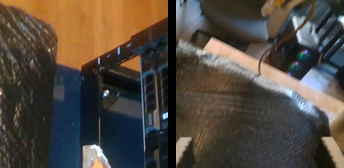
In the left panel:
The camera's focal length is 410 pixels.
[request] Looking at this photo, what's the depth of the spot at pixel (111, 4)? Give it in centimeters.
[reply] ~212.7 cm.
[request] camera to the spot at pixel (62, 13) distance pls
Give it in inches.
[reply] ~74.4 in.
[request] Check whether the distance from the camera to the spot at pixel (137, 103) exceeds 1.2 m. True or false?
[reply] False.
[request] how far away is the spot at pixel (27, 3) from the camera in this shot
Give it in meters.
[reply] ~1.772 m.
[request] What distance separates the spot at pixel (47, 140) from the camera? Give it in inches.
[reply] ~20.5 in.
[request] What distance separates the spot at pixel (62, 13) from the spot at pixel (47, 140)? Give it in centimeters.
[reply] ~142.7 cm.
